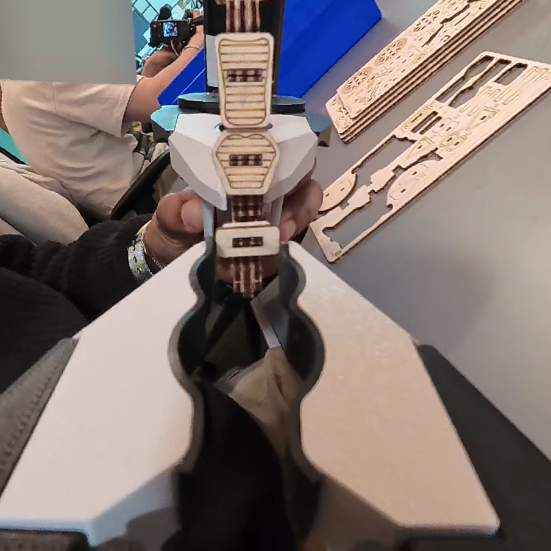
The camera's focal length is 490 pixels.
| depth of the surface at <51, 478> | 6.6 cm |
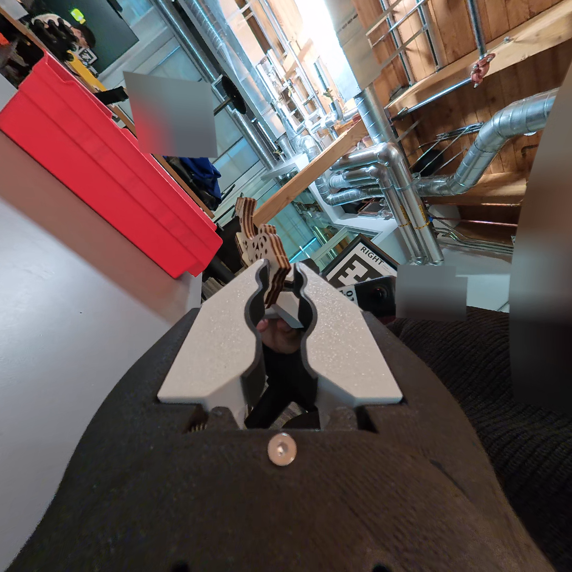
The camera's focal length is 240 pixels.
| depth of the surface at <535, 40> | 151.6 cm |
